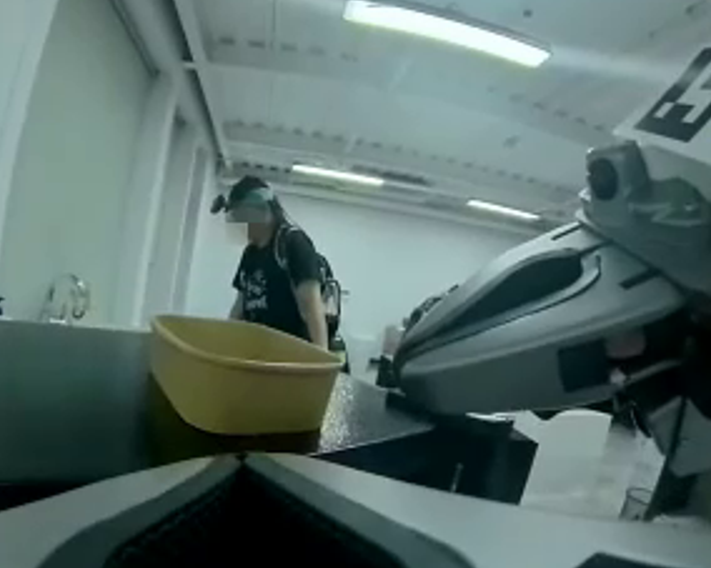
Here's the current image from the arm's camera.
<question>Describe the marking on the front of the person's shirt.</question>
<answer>The dark shirt has a pale printed design on its front.</answer>
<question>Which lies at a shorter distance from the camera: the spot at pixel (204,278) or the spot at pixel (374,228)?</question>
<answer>The spot at pixel (204,278)</answer>
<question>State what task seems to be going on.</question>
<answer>Possibly handling a yellow bin</answer>
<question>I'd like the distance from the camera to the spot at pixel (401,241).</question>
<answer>4.58 metres</answer>
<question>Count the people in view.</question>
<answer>One person</answer>
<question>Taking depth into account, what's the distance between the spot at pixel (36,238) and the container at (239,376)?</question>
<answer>1.58 metres</answer>
